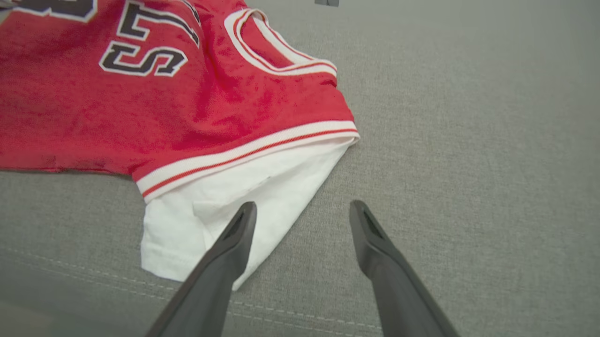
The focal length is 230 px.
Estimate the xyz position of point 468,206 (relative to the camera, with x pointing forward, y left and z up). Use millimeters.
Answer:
(160, -118, -14)

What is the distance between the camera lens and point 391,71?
24.0cm

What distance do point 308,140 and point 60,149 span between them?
0.181 m

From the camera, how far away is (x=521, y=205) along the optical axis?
16.3cm

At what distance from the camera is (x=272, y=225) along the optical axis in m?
0.144

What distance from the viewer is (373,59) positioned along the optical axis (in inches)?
9.96

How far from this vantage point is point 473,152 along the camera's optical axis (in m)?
0.186

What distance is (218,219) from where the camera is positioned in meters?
0.146

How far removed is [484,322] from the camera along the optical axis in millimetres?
127

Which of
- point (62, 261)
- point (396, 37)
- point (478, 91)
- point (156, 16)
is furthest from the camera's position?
point (396, 37)

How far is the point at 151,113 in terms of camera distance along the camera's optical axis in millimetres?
166

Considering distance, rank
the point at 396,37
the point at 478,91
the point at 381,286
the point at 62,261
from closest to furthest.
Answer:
the point at 381,286
the point at 62,261
the point at 478,91
the point at 396,37

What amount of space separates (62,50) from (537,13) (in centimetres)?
89.5

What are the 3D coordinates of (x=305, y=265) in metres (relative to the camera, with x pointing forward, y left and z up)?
(0.137, -0.003, -0.047)

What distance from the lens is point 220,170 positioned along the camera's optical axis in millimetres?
156

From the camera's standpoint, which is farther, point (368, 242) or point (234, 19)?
point (234, 19)

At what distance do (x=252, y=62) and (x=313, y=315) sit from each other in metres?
0.211

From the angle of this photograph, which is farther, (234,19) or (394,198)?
(234,19)

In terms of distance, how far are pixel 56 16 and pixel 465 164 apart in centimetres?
31.5

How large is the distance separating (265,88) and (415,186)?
0.474ft

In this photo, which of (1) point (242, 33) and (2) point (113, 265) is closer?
(2) point (113, 265)

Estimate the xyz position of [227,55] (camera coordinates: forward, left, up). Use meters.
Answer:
(0.207, 0.066, 0.119)

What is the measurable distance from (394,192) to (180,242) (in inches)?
5.66
